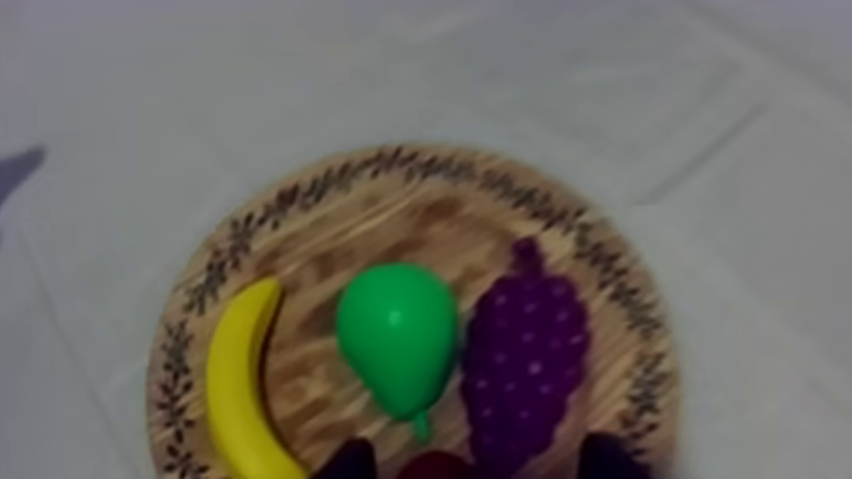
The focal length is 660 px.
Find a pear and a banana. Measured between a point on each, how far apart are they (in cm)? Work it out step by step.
Pear: at (399, 335), depth ≈ 31.5 cm
Banana: at (242, 410), depth ≈ 31.2 cm
Difference in the image plane ≈ 9.1 cm
Depth difference = 31.5 - 31.2 = 0.3 cm
Total distance = √(difference in the image plane² + depth difference²) = √(9.1² + 0.3²) = 9.1 cm
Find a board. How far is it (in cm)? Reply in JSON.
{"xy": [306, 217], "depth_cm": 39.5}
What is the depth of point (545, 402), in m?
0.310
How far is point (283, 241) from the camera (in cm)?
38.8
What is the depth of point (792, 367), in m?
0.365
